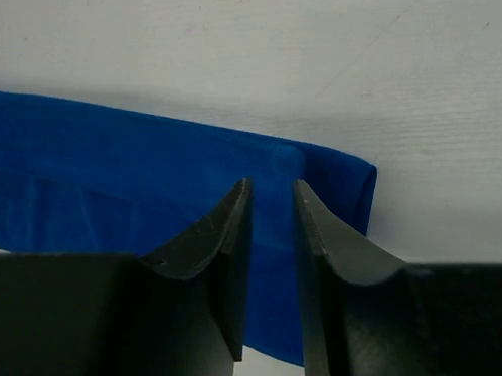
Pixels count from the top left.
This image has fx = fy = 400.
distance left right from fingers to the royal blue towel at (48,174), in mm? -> Close to 185 millimetres left.
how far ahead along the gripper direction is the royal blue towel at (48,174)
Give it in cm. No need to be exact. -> I'd say 10 centimetres.
